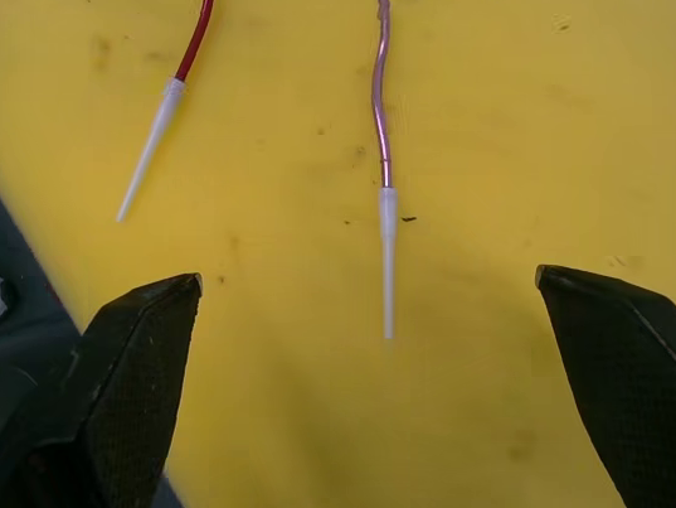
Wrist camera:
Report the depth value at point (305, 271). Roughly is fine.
About 13 centimetres
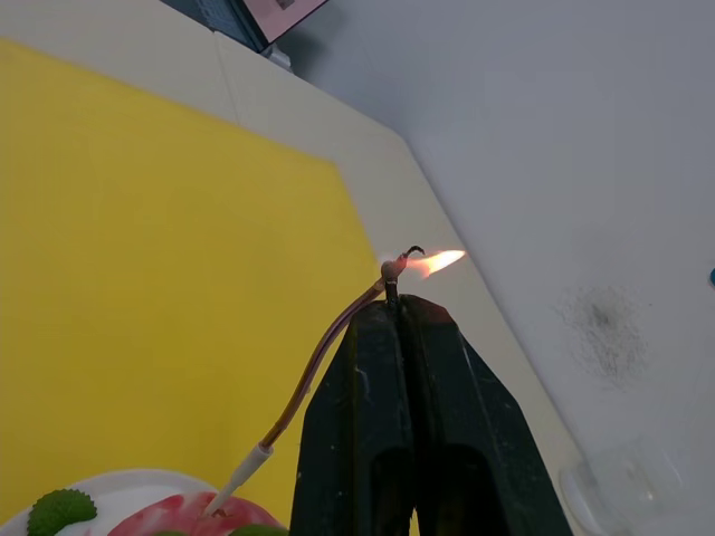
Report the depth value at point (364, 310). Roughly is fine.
About 9 centimetres
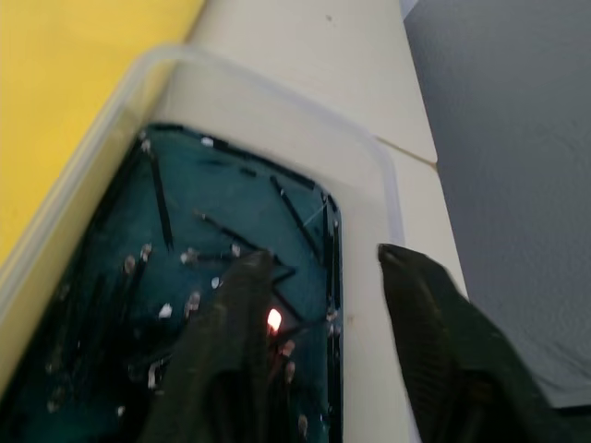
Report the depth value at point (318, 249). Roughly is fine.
About 19 centimetres
